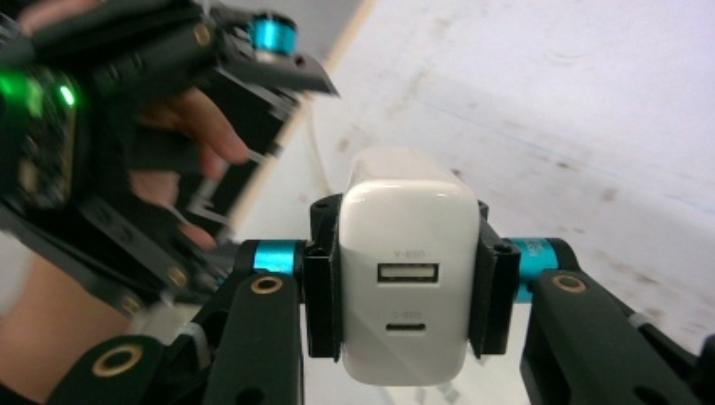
[request] Camera distance of the white USB charger at pixel <408, 296>?
A) 6 cm
B) 8 cm
[reply] B
[request] camera to the surface at <592, 58> distance pls
A) 40 cm
B) 22 cm
[reply] B
[request] Along the viewing direction, how far away is the surface at <331, 333>?
A) 8 cm
B) 1 cm
C) 4 cm
D) 2 cm
[reply] A
[request] As seen in the photo, which lies farther from the camera: the surface at <677, 157> or the surface at <61, 53>?
A) the surface at <677, 157>
B) the surface at <61, 53>
[reply] A
[request] Please report the distance between the lens and the surface at <446, 22>.
A) 20 cm
B) 7 cm
C) 12 cm
D) 35 cm
[reply] D
[request] The surface at <209, 270> is how far from the camera?
A) 7 cm
B) 4 cm
C) 31 cm
D) 15 cm
[reply] D
